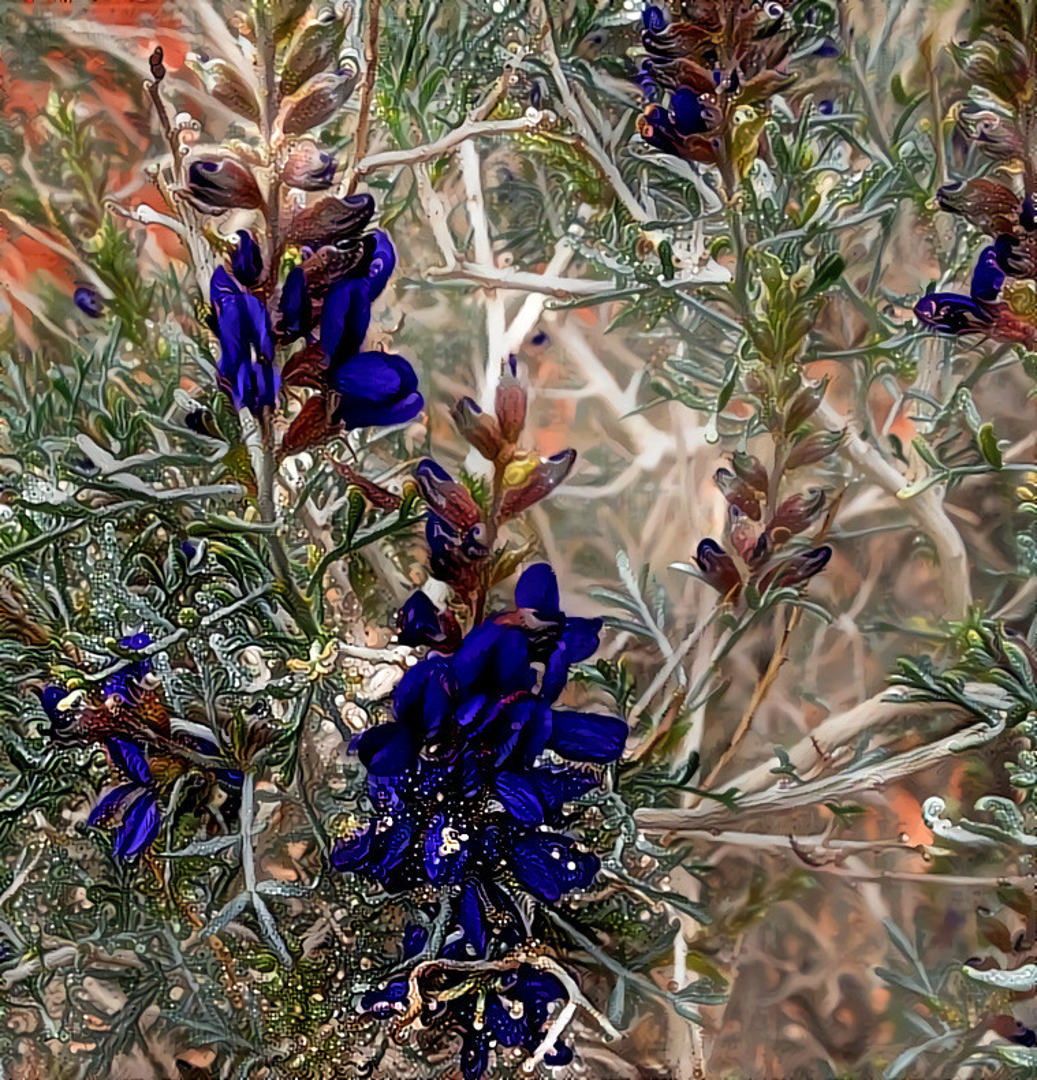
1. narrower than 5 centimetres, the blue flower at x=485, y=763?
Yep.
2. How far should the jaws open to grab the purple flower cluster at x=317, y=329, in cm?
2.0 centimetres.
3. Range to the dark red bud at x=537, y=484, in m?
0.120 metres.
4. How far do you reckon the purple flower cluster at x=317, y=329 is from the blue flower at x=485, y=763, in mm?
41 millimetres.
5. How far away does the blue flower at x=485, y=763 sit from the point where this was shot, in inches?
4.6 inches.
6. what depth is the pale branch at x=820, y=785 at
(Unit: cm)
12.3 centimetres.
